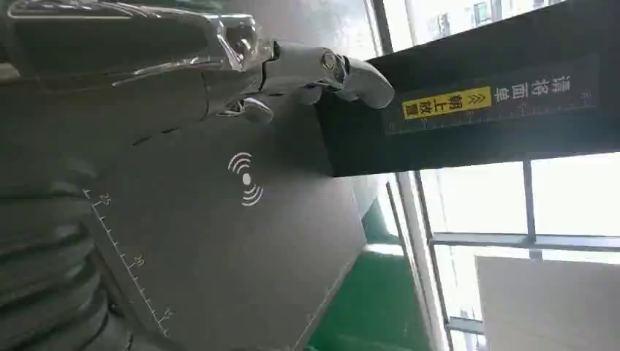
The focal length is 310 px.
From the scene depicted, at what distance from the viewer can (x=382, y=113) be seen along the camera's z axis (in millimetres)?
411

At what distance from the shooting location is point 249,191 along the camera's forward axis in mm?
328

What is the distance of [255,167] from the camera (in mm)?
339
